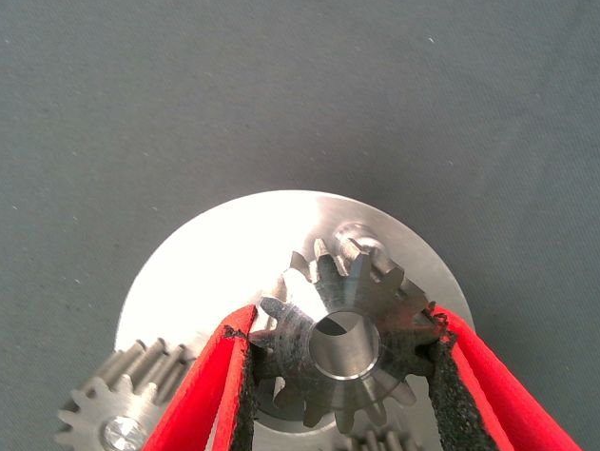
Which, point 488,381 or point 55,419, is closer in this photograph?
point 488,381

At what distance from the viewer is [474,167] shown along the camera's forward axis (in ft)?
0.446

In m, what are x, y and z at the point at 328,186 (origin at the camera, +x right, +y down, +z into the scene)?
(0.011, -0.014, 0.134)

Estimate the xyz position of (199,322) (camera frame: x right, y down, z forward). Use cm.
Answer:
(-3.7, 3.5, 13.4)

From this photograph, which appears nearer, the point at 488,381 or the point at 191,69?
the point at 488,381

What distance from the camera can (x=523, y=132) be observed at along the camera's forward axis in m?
0.134

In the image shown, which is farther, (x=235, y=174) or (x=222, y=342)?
(x=235, y=174)

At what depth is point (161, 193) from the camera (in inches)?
5.23

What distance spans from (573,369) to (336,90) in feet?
0.480

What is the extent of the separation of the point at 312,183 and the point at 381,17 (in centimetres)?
6.5

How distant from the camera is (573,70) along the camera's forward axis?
0.429 ft

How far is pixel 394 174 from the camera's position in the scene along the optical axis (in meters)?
0.135

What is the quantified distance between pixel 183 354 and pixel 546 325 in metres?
0.142

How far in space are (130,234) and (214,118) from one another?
5.2 centimetres

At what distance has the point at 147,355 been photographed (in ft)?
0.406

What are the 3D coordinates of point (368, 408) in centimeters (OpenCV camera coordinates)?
(1.5, 4.1, 8.1)

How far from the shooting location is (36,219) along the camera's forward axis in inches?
5.27

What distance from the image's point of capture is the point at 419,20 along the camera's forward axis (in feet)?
0.424

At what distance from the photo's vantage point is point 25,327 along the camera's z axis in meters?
0.139

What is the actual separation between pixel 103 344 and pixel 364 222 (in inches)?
4.29

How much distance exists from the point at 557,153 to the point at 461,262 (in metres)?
0.055
